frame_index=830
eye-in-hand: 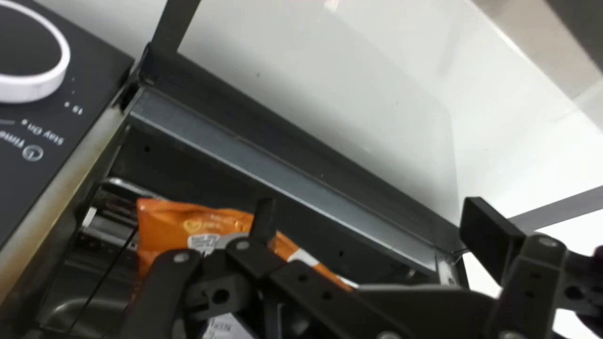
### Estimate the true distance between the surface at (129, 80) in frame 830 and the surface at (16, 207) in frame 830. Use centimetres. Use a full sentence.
The Euclidean distance from the surface at (129, 80) in frame 830 to the surface at (16, 207) in frame 830 measures 8.6 centimeters.

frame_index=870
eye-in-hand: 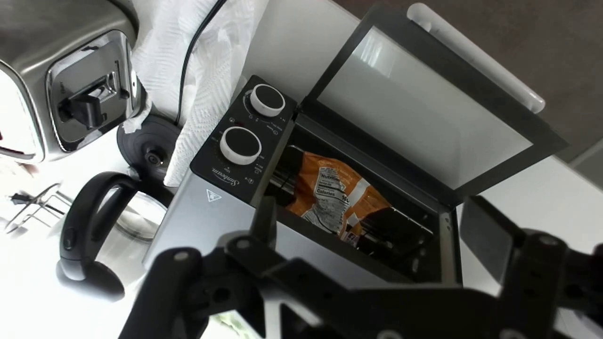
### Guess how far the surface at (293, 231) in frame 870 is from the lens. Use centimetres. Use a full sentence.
The estimated depth of the surface at (293, 231) in frame 870 from the camera is 35.2 centimeters.

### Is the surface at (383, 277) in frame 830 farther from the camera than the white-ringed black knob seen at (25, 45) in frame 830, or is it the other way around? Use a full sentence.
Of the surface at (383, 277) in frame 830 and the white-ringed black knob seen at (25, 45) in frame 830, the more distant from the viewpoint is the surface at (383, 277) in frame 830.

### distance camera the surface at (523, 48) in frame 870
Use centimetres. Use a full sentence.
From the lens, the surface at (523, 48) in frame 870 is about 113.5 centimeters away.

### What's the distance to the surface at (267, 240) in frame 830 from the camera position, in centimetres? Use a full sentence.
From the lens, the surface at (267, 240) in frame 830 is about 12.7 centimeters away.

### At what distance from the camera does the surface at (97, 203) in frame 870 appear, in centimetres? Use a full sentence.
The surface at (97, 203) in frame 870 lies at roughly 53.3 centimeters from the camera.

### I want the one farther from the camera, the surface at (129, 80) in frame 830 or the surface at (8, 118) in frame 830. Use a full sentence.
Ranking the surface at (129, 80) in frame 830 and the surface at (8, 118) in frame 830 by depth, the farther comes out as the surface at (129, 80) in frame 830.

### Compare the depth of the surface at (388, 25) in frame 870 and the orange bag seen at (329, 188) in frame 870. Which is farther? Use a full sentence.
Of the surface at (388, 25) in frame 870 and the orange bag seen at (329, 188) in frame 870, the more distant from the viewpoint is the orange bag seen at (329, 188) in frame 870.

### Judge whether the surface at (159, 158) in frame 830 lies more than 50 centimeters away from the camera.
no

